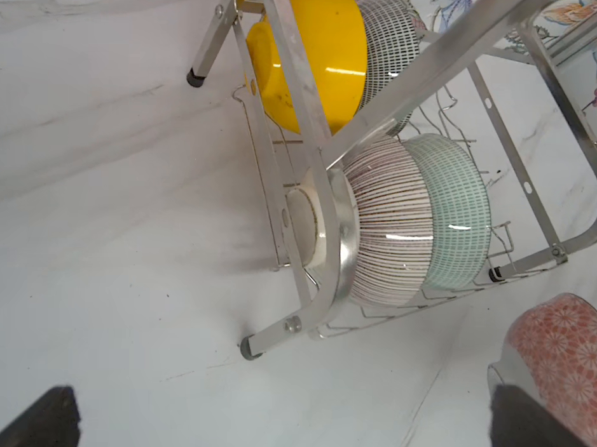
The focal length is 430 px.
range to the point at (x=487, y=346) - 46.0 cm
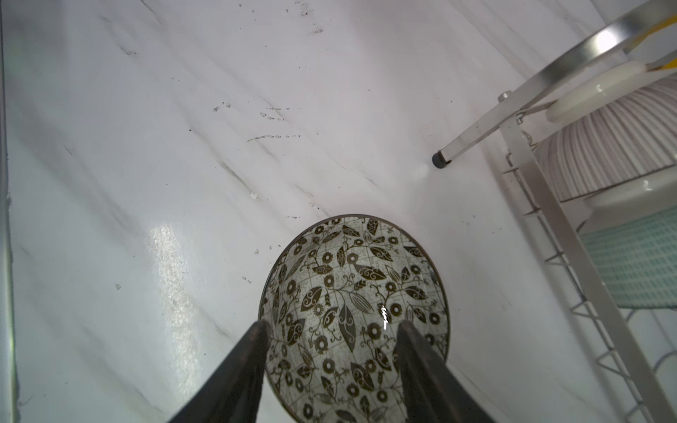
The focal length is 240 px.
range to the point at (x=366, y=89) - 25.2 cm
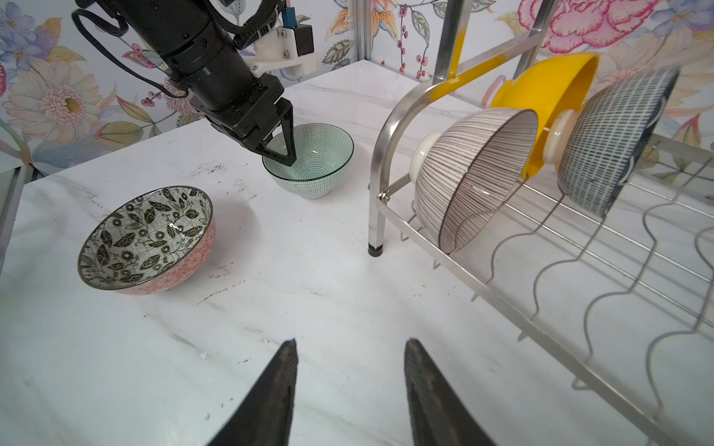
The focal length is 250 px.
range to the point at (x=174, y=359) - 22.0 cm
